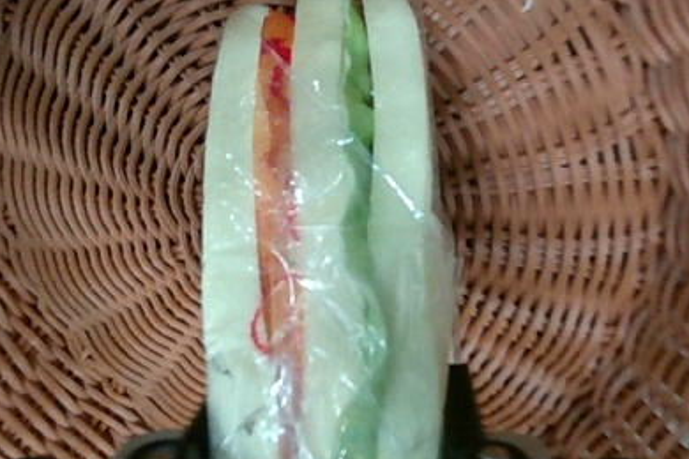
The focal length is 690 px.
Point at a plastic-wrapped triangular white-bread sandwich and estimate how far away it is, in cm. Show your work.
Location: (327, 246)
Edge pixels: (204, 286), (453, 286)
Span in pixels = 453 - 204 = 249 px
True span ~ 5.3 cm
Depth = focal length * true span / span in pixels = 690 * 5.3 / 249 = 14.7 cm
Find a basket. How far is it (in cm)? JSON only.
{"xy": [661, 87], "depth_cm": 17.6}
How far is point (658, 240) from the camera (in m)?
0.19
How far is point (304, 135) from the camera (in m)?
0.15
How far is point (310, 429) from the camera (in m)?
0.13
